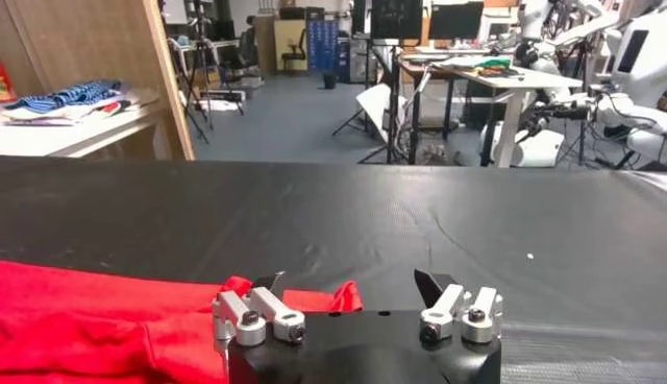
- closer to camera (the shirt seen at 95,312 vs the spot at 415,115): shirt seen at 95,312
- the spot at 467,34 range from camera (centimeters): 335.6
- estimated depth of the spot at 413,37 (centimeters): 188.4
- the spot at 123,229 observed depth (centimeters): 43.4
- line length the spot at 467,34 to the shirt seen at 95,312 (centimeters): 381.4
